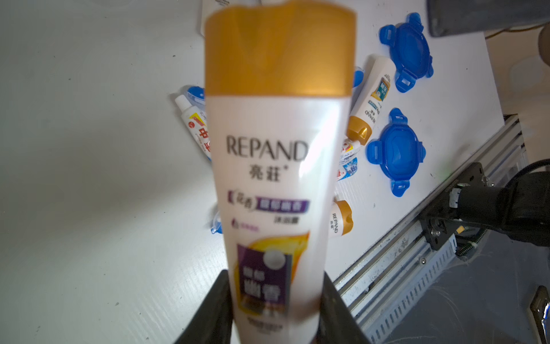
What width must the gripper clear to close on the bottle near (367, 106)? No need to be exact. About 0.03 m.
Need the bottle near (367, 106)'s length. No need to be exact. About 0.12 m.
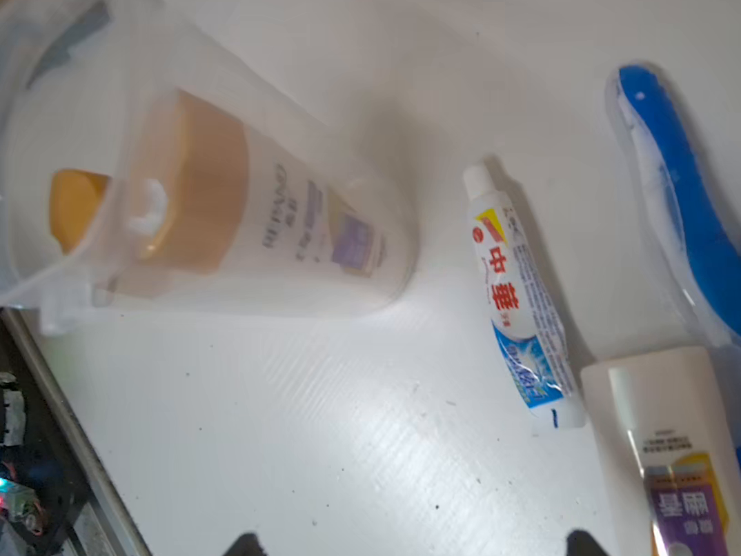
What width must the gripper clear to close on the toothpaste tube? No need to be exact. About 0.02 m.
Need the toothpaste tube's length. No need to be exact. About 0.10 m.
